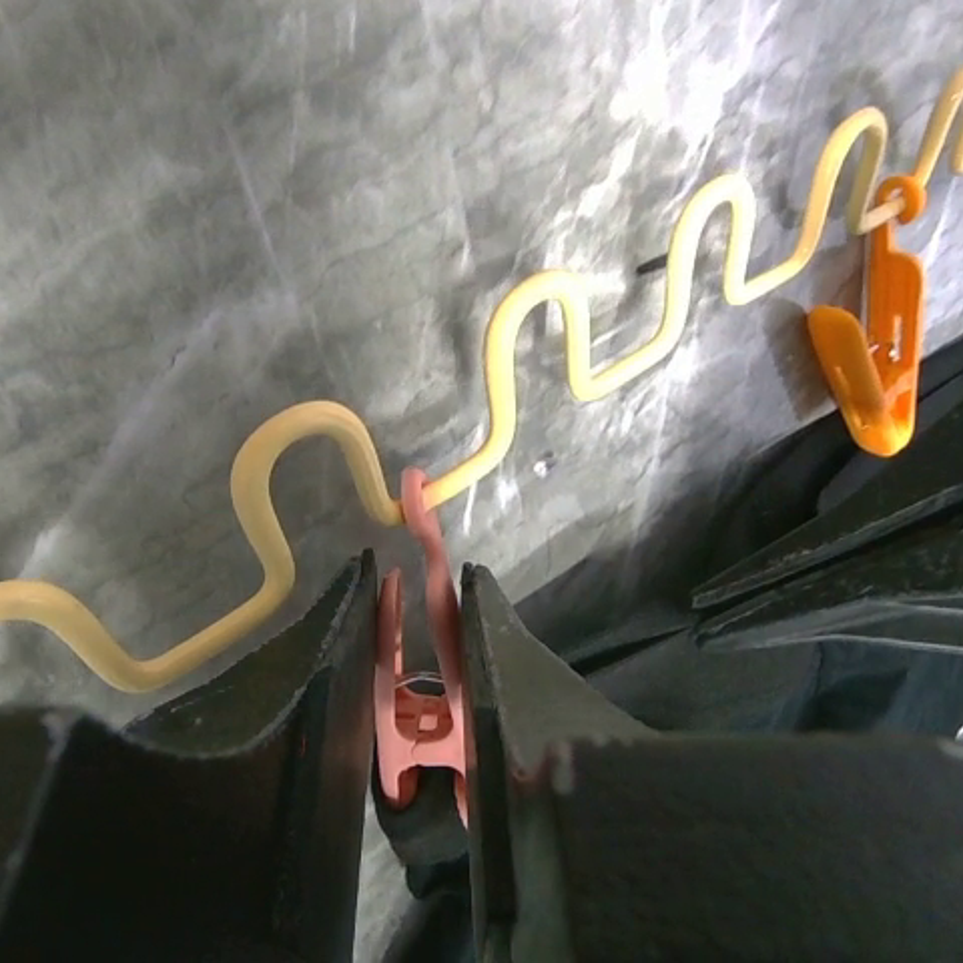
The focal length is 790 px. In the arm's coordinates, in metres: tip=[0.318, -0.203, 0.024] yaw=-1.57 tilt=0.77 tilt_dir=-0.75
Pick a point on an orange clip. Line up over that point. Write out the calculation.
Orange clip: at (869, 362)
Where the gripper would land: (423, 579)
Offset right in the picture ≈ 0.138 m
Offset up in the picture ≈ 0.029 m
Picture right, in the arm's axes = (cos(yaw), sin(yaw)) = (cos(-1.57), sin(-1.57)) = (0.001, -1.000)
Picture up, in the arm's axes = (-sin(yaw), cos(yaw)) = (1.000, 0.001)
Move = offset right * picture right + offset up * picture up = 0.138 * (0.001, -1.000) + 0.029 * (1.000, 0.001) = (0.029, -0.138) m
New position = tip + move = (0.318, -0.203) + (0.029, -0.138) = (0.347, -0.341) m
Distance to move = sqrt(0.029^2 + (-0.138)^2) = 0.141 m
Lined up before the move (within 0.02 m)? 0.141 >= 0.02, so no
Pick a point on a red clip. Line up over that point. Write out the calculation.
Red clip: at (420, 727)
Where the gripper would land: (423, 579)
Offset right in the picture ≈ -0.004 m
Offset up in the picture ≈ -0.029 m
Picture right, in the arm's axes = (cos(yaw), sin(yaw)) = (cos(-1.57), sin(-1.57)) = (0.001, -1.000)
Picture up, in the arm's axes = (-sin(yaw), cos(yaw)) = (1.000, 0.001)
Move = offset right * picture right + offset up * picture up = -0.004 * (0.001, -1.000) + (-0.029) * (1.000, 0.001) = (-0.029, 0.004) m
New position = tip + move = (0.318, -0.203) + (-0.029, 0.004) = (0.289, -0.199) m
Distance to move = sqrt((-0.029)^2 + 0.004^2) = 0.029 m
Lined up before the move (within 0.02 m)? 0.029 >= 0.02, so no
